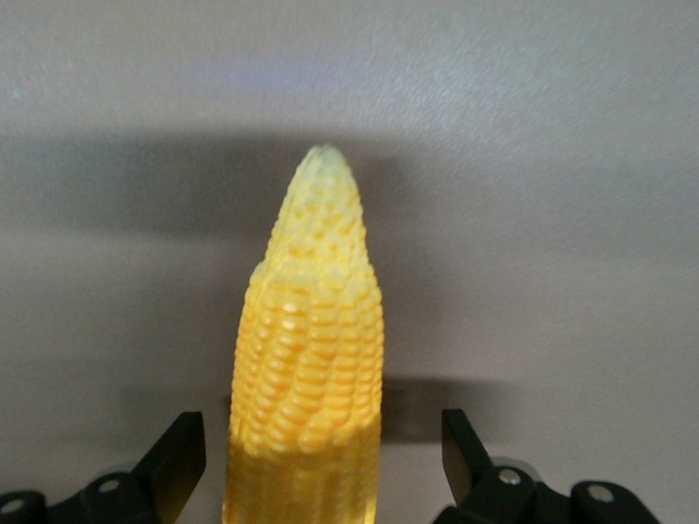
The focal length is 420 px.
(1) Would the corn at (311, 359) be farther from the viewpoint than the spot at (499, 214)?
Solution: No
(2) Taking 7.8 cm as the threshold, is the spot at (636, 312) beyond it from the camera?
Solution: Yes
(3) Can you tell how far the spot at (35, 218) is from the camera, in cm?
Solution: 13.2 cm
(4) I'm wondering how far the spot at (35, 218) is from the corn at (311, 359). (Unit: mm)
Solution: 101 mm
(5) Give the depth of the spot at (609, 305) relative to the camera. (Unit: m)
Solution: 0.140 m
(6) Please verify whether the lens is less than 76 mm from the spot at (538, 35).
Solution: No
